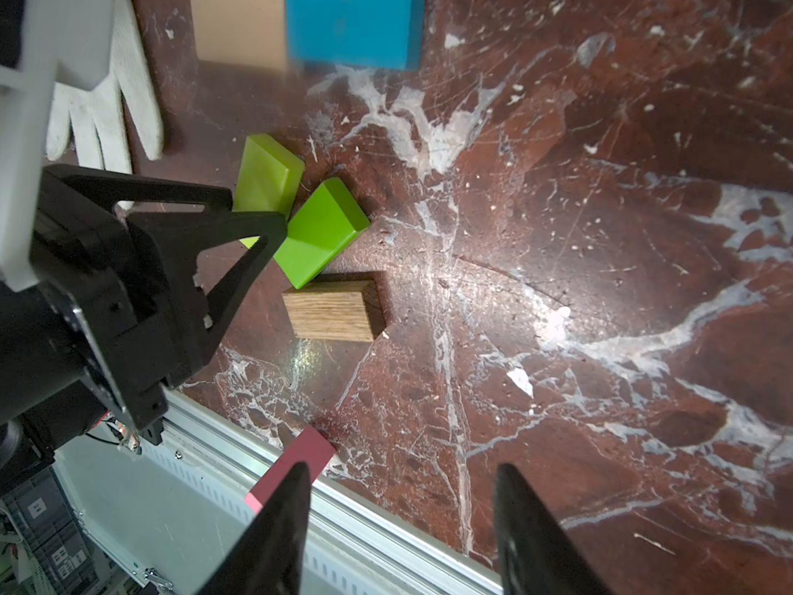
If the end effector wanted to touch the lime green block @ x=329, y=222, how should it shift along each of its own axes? left: 3.8 centimetres; up: 2.0 centimetres; forward: 11.7 centimetres
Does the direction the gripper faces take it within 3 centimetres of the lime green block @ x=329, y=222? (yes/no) no
